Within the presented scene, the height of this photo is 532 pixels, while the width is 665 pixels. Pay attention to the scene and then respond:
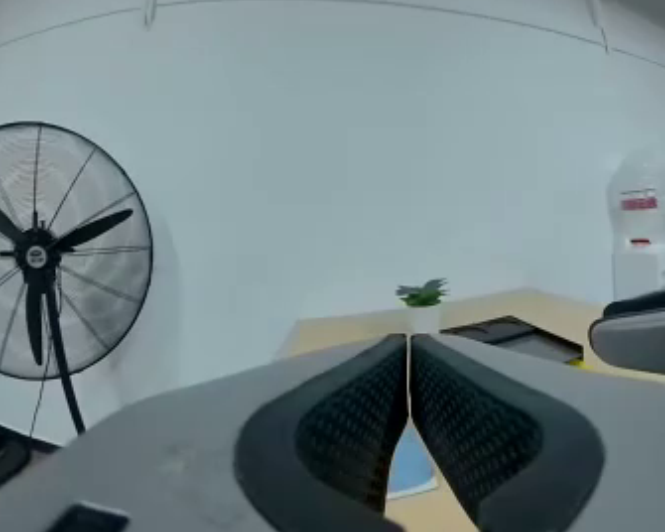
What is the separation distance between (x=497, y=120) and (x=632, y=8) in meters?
1.871

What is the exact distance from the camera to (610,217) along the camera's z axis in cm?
114.9

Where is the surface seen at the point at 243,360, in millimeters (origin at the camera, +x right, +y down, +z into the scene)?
(-342, 363, 1181)

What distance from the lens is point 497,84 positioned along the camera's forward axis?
105.8 centimetres

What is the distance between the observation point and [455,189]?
3.656ft

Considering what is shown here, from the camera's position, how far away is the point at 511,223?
1.138 meters

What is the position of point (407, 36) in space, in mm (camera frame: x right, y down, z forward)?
(296, -995, 1028)

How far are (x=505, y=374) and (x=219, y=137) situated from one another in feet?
4.001

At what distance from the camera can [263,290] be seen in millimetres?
1150

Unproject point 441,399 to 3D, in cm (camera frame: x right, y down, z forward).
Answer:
(3.4, 4.5, 9.4)

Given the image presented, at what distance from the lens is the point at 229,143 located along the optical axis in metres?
1.077

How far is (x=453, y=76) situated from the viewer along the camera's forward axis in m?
1.053

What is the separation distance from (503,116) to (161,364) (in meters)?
1.783

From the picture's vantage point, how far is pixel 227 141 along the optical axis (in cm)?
107.6

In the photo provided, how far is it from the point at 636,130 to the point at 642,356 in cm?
208.5

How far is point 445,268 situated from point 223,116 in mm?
1066

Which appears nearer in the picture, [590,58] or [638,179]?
[638,179]

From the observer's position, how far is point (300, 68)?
1044 millimetres

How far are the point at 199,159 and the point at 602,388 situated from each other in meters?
1.250
